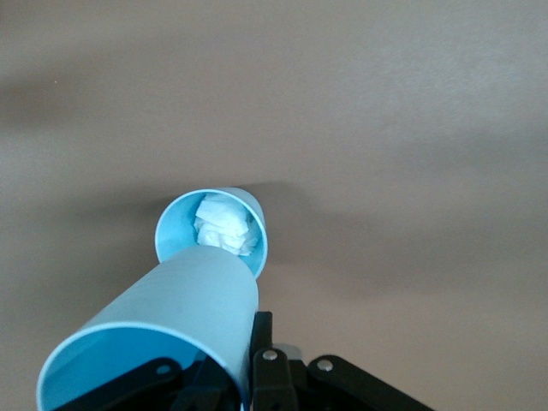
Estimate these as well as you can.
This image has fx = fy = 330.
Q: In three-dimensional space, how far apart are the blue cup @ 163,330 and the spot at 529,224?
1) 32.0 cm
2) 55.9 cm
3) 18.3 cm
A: 1
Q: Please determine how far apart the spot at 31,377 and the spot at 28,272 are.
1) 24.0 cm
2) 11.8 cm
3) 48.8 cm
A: 2
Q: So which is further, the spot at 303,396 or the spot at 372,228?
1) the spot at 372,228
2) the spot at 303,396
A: 1
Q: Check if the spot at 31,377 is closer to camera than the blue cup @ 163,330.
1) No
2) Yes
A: 1
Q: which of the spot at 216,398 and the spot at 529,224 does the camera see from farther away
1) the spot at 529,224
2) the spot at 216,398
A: 1
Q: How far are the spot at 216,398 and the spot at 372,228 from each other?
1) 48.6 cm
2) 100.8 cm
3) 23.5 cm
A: 3
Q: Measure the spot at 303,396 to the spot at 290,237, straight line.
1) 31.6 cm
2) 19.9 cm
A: 2
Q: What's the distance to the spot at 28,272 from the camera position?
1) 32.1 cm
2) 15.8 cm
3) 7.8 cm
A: 1
